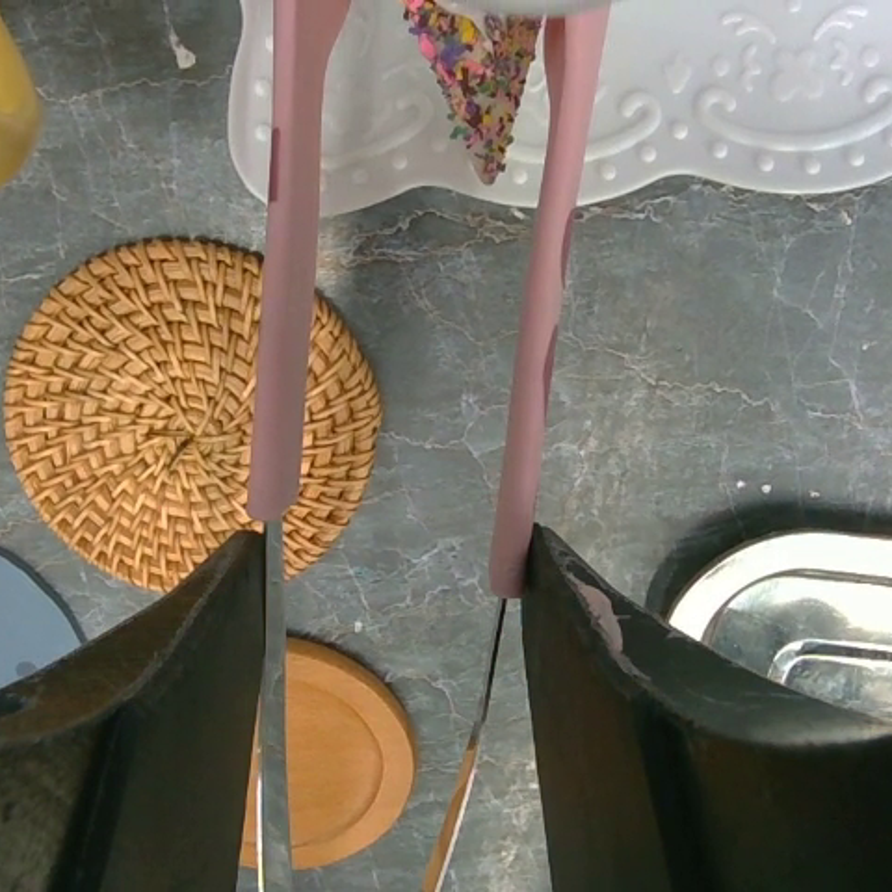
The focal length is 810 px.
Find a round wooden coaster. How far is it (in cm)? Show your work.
Location: (350, 734)
Edge pixels: (289, 754), (415, 750)
Size in pixels = sqrt((415 - 289)^2 + (754 - 750)^2) = 126 px
True size ≈ 3.9 cm
Distance = focal length * true size / size in pixels = 810 * 3.9 / 126 = 25.1 cm
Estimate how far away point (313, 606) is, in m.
0.236
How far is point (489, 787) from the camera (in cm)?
26.0
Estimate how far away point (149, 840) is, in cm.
7.2
